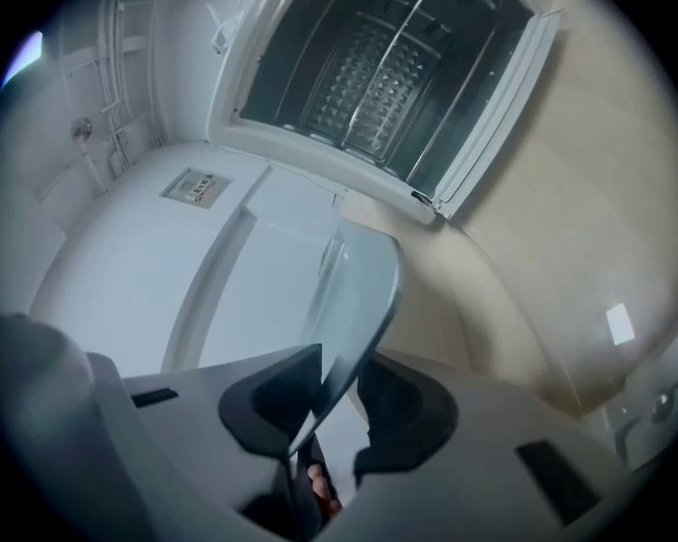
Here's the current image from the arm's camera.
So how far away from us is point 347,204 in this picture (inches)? About 27.8 inches.
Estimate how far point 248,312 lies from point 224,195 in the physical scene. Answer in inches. About 39.5 inches.
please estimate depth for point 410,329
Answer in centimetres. About 19.3 centimetres.
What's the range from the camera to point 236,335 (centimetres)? About 95.8 centimetres.
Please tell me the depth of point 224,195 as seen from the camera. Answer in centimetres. About 118.3 centimetres.
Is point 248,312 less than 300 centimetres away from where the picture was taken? Yes.
